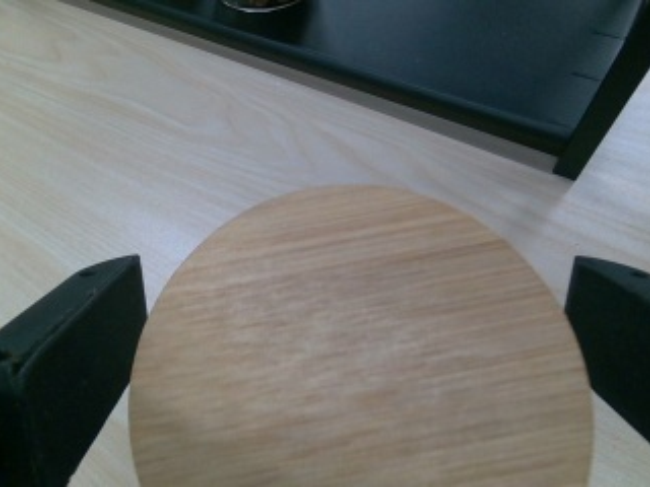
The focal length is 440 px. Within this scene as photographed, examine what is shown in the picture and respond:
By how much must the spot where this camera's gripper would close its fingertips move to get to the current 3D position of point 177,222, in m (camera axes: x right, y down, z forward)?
(-0.070, -0.016, 0.078)

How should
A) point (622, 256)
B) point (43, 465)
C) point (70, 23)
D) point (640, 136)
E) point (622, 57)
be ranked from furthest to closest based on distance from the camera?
point (70, 23), point (640, 136), point (622, 256), point (622, 57), point (43, 465)

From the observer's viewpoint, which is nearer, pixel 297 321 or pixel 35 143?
pixel 297 321

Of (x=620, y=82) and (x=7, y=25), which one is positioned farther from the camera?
(x=7, y=25)

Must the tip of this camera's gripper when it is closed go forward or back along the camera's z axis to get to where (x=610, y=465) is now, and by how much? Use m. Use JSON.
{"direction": "forward", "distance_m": 0.022}

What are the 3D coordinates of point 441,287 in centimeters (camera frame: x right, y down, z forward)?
(1.9, 0.7, 7.2)

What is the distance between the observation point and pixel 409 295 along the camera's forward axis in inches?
2.82

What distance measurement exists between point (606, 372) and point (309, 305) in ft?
0.191

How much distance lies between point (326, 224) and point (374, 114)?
158mm

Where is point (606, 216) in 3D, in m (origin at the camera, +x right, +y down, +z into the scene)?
(0.116, -0.011, 0.184)

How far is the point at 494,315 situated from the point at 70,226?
0.186 meters

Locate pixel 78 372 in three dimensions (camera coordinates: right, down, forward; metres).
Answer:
(-0.039, 0.020, 0.068)

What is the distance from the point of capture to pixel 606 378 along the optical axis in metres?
0.084

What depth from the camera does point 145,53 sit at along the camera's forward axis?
10.30 inches

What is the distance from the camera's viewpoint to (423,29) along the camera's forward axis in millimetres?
246

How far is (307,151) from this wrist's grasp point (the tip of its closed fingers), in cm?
11.1

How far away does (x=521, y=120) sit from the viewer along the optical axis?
0.642ft

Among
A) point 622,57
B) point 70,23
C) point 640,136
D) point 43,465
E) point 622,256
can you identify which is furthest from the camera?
point 70,23

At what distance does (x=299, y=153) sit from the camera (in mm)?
211

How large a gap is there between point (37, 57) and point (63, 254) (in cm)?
15.9

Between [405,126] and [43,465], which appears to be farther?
[405,126]

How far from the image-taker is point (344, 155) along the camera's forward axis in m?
0.208

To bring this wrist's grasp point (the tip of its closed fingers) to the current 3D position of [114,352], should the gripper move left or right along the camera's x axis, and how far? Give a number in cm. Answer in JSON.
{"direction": "left", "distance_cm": 4.4}

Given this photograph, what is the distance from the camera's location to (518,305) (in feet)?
0.228

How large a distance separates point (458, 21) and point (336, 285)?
0.231 meters

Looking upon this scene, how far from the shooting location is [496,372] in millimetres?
64

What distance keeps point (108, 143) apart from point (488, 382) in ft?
0.711
